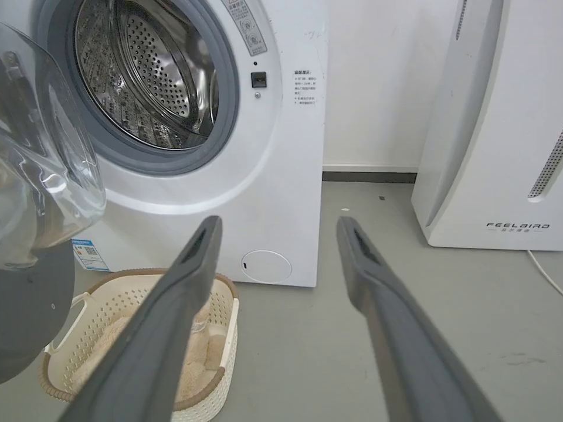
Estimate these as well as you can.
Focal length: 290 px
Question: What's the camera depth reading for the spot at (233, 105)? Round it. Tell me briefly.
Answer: Depth: 44 centimetres.

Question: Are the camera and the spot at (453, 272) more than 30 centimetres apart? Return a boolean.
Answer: True

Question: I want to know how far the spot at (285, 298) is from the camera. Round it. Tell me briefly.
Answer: It's 69 centimetres away.

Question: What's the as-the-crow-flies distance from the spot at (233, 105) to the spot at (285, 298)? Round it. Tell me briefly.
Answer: approx 45 centimetres

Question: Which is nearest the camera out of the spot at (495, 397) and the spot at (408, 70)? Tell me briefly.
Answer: It looks like the spot at (495, 397) is nearer.

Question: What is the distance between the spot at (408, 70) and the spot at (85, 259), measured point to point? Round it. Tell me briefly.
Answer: My estimate is 100 centimetres.

